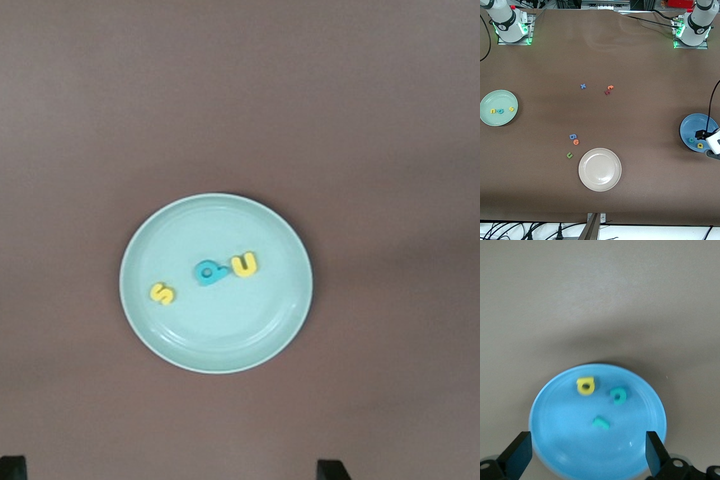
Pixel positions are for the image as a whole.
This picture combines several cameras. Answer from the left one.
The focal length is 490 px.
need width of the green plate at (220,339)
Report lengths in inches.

Approximately 7.8 inches.

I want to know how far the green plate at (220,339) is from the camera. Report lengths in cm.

Approximately 54.9 centimeters.

